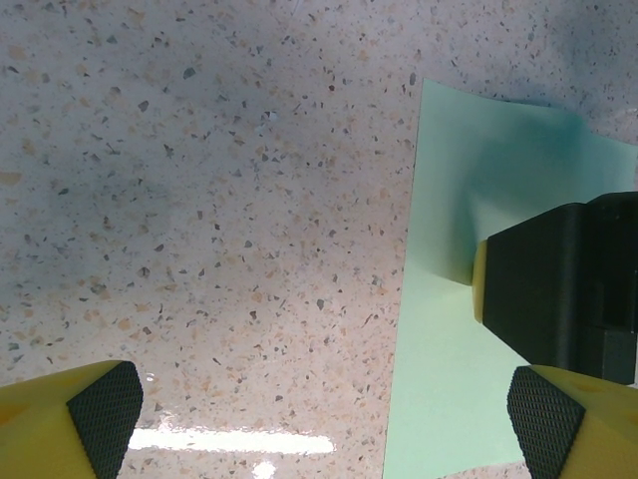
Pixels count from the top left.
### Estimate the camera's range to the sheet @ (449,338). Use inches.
7.5 in.

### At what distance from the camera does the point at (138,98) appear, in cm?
12.3 cm.

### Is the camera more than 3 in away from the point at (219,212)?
Yep.

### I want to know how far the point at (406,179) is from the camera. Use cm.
17.2 cm.

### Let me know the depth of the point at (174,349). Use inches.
5.3 in.

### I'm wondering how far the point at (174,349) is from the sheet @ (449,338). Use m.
0.128 m.

